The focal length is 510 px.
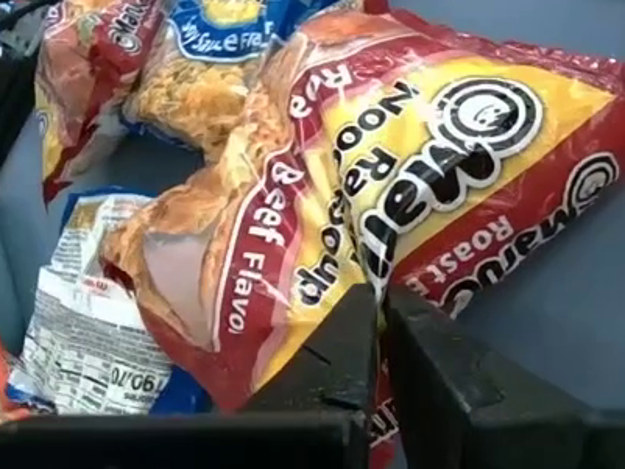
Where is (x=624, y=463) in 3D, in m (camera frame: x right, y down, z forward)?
(0.022, 0.016, 0.034)

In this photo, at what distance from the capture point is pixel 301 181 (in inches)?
5.05

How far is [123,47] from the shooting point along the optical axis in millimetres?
240

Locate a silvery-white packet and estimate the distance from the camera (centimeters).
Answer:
(80, 335), 20.0 centimeters

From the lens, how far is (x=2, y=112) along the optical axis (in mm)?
464

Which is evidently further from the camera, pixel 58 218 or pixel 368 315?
pixel 58 218

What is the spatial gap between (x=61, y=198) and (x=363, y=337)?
1.058 ft

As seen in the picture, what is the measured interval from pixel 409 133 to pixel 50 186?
0.238m

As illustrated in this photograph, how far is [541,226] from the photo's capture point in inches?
4.19

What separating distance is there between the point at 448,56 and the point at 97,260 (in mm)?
158

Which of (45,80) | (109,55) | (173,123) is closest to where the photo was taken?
(173,123)

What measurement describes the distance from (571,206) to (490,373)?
5.7cm

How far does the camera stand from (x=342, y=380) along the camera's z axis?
0.066m

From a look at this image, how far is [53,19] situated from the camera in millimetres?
278

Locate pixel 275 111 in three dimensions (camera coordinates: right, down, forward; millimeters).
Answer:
(-10, -35, 144)

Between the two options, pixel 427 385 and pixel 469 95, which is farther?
pixel 469 95

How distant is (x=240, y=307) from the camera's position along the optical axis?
0.413 feet

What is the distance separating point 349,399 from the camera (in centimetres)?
6.1
